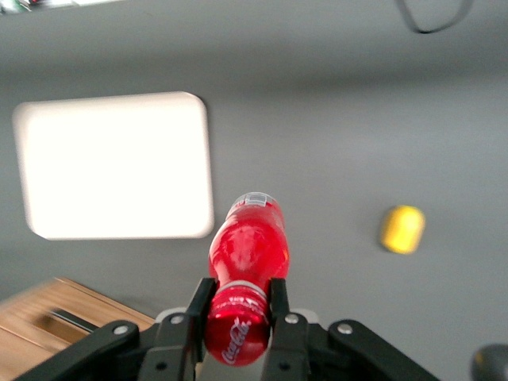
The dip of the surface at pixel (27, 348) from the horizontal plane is 81 degrees.
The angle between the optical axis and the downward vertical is 10 degrees.
